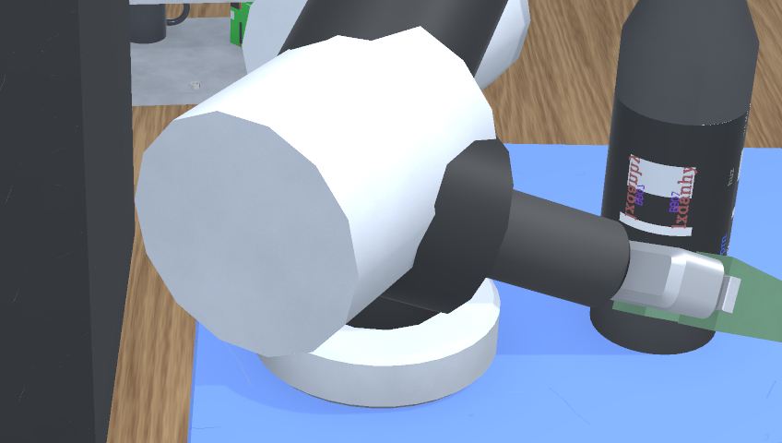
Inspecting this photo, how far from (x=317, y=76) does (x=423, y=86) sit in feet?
0.16

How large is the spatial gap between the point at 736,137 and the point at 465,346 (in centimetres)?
19.0

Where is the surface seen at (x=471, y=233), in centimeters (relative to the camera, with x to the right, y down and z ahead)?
(3.4, 0.5, 80.4)

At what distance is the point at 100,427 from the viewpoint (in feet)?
6.50

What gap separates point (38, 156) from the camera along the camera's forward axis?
69.63 inches

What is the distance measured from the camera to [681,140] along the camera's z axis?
41.44 inches

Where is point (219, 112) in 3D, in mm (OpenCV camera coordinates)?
(-67, -43, 752)

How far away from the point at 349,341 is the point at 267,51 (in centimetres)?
17.1

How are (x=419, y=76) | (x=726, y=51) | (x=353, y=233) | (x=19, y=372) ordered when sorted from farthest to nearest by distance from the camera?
(x=19, y=372) > (x=726, y=51) > (x=419, y=76) > (x=353, y=233)

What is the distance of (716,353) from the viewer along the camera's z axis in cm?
112.5

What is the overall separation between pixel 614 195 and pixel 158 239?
37.1 cm

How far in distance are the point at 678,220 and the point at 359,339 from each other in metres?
0.19

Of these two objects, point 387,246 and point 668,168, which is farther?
point 668,168

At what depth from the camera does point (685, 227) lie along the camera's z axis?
1080 mm

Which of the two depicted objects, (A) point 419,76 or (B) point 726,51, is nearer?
(A) point 419,76

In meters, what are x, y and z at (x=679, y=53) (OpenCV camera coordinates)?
(0.155, -0.090, 1.031)

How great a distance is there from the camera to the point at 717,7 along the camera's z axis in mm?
1028

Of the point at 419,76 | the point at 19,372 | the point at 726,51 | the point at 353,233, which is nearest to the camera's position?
the point at 353,233

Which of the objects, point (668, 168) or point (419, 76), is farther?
point (668, 168)

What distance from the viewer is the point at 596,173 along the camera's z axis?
1.31 m

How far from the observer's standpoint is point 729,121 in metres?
1.05

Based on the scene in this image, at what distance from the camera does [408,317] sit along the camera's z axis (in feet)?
3.51

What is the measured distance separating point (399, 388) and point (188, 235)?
291 mm
